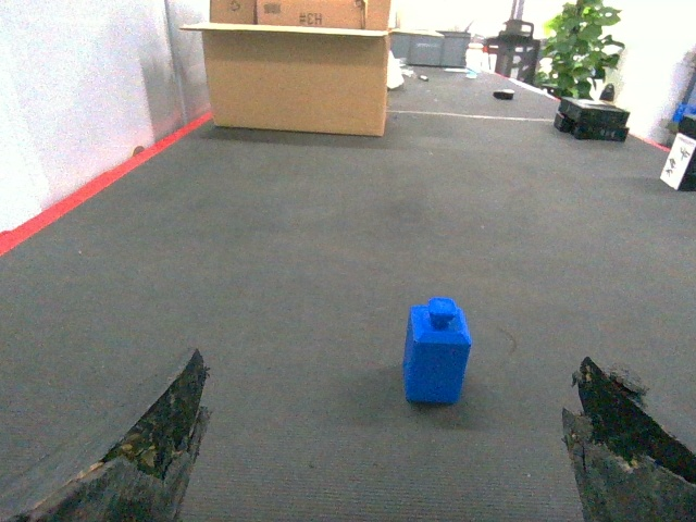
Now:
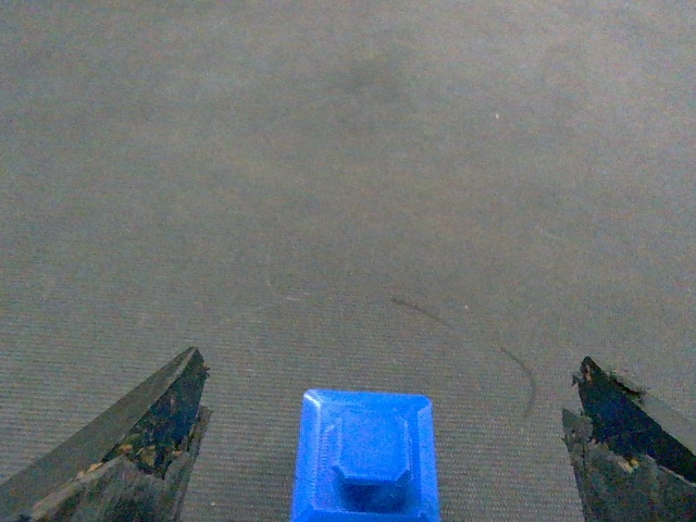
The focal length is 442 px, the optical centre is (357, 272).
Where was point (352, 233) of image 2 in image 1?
[407, 281]
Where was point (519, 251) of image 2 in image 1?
[501, 288]
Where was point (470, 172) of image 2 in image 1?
[469, 254]
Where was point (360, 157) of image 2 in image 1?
[404, 248]
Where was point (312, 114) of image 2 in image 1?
[372, 228]
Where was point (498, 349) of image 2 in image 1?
[493, 326]
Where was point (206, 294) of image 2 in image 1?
[336, 305]
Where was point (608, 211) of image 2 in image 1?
[552, 271]
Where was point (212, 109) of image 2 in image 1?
[313, 226]
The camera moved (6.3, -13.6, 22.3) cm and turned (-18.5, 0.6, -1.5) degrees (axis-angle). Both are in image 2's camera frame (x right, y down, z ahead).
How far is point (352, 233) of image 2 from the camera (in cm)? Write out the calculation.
Same point in image 1: (407, 281)
Lens distortion: small
Corrected for the turn = (407, 281) rotated by (18.5, -0.6, 1.5) degrees = (406, 135)
Disparity in y = 135 - 233 = -98 px
Pixels from centre = 135 - 272 = -137 px
Depth = (focal length * move down - pixels from centre * move ahead) / disparity = (442 * (-13.6) - (-137) * 22.3) / (-98) = (-6011.2 - (-3055.1)) / (-98) = -2956.1 / (-98) = 30.2 cm
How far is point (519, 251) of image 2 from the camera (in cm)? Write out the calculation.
Same point in image 1: (501, 288)
Lens distortion: small
Corrected for the turn = (501, 288) rotated by (18.5, -0.6, 1.5) degrees = (503, 146)
Disparity in y = 146 - 251 = -105 px
Pixels from centre = 146 - 272 = -126 px
Depth = (focal length * move down - pixels from centre * move ahead) / disparity = (442 * (-13.6) - (-126) * 22.3) / (-105) = (-6011.2 - (-2809.8)) / (-105) = -3201.4 / (-105) = 30.5 cm
